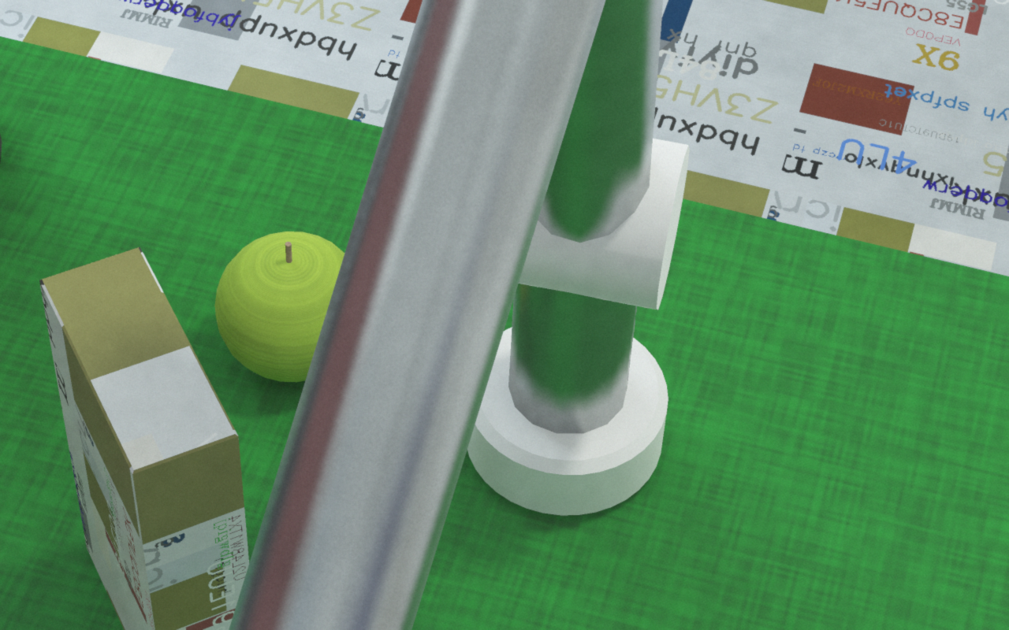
**the depth at the spot at pixel column 581, row 579?**
92.6 cm

**What's the depth of the box at pixel column 147, row 449 in this frame?**
76.0 cm

**With the spot at pixel column 469, row 229 as zero, what's the depth of the spot at pixel column 581, row 490?**
31.9 cm

**camera to the spot at pixel column 118, row 510 distance pls**
81.1 cm

**How far is the box at pixel column 147, row 449 from the spot at pixel column 821, row 502?**
31.0 cm

**What's the distance to the spot at pixel column 821, row 502 from the camera position?**
95.4 cm

**Quick one: depth of the spot at pixel column 692, row 359?**
99.8 cm

